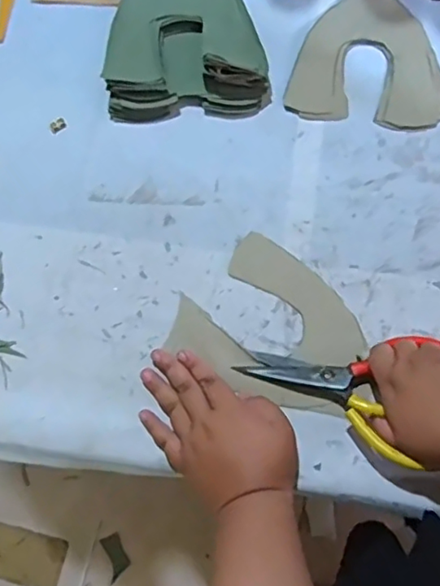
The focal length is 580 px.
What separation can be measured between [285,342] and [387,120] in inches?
10.67

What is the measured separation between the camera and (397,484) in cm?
51.7

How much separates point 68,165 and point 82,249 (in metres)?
0.099

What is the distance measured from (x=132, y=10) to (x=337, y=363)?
17.27 inches

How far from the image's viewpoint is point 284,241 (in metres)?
0.585

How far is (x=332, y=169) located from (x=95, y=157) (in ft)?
0.837

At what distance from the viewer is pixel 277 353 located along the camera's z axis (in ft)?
1.814

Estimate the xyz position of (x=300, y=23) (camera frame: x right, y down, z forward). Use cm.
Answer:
(9.2, -30.8, 64.6)

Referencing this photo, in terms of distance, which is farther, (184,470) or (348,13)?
(348,13)

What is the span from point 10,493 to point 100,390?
86.0 centimetres

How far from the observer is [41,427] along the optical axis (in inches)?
21.30

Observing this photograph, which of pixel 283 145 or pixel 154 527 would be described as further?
pixel 154 527

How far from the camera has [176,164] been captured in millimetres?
612

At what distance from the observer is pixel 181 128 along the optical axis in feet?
2.039

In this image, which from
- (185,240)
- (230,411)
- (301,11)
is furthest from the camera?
(301,11)

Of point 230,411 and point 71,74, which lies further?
point 71,74

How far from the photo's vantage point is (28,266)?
0.590m

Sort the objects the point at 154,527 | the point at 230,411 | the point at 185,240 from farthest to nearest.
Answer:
the point at 154,527
the point at 185,240
the point at 230,411

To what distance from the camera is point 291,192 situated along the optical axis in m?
0.603

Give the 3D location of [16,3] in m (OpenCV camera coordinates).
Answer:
(-0.242, -0.344, 0.675)

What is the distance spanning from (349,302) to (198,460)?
0.209m

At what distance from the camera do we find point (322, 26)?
64.4 cm

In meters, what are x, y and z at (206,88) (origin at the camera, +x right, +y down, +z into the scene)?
(-0.014, -0.221, 0.615)
